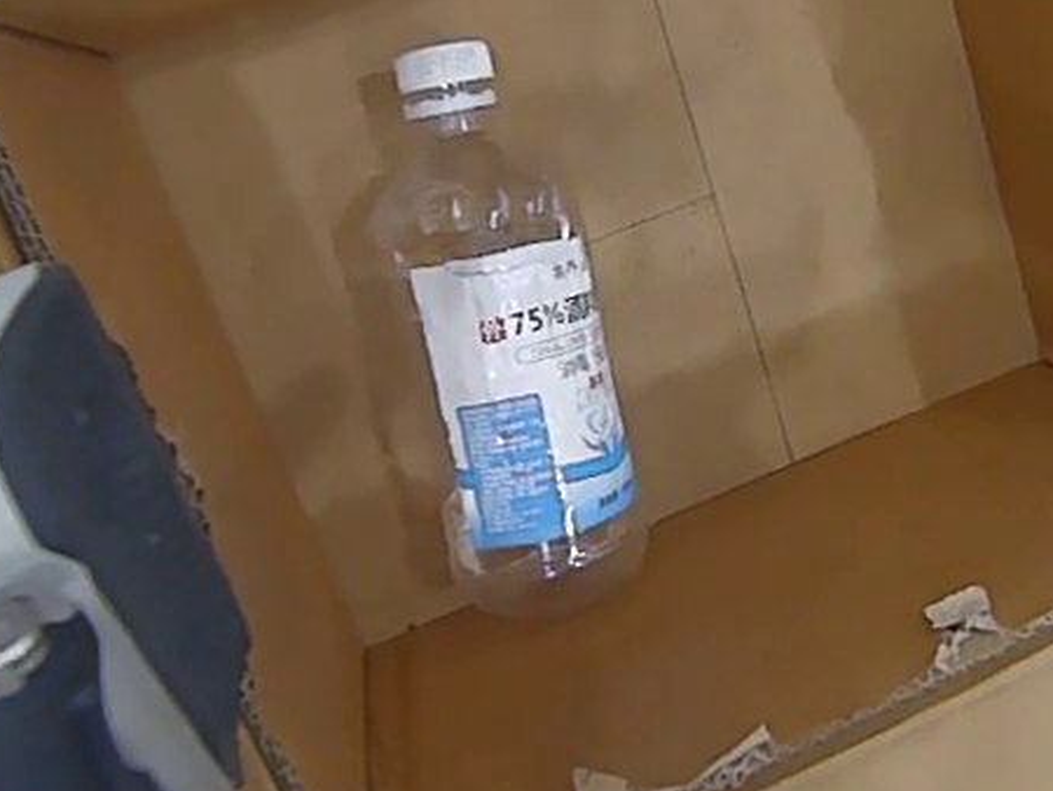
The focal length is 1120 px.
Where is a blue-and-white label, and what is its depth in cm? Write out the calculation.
Location: (513, 324)
Edge pixels: (495, 257), (559, 537)
Size in pixels = √((559 − 495)² + (537 − 257)²) = 287 px
True size ≈ 9.0 cm
Depth = focal length × true size / size in pixels = 1120 × 9.0 / 287 = 35.1 cm
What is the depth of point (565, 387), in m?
0.35
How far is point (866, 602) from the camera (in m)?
0.33
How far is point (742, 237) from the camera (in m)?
0.42
